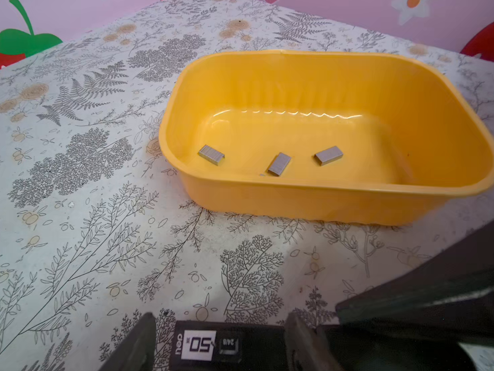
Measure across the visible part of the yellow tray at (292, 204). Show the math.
Physical span: about 16.5 cm
Opposite edges: (326, 221), (337, 52)
Span in the image = sqrt((337 - 326)^2 + (221 - 52)^2) = 169 px
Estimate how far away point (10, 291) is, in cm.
18.3
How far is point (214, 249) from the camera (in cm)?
19.4
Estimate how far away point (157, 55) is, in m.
0.38
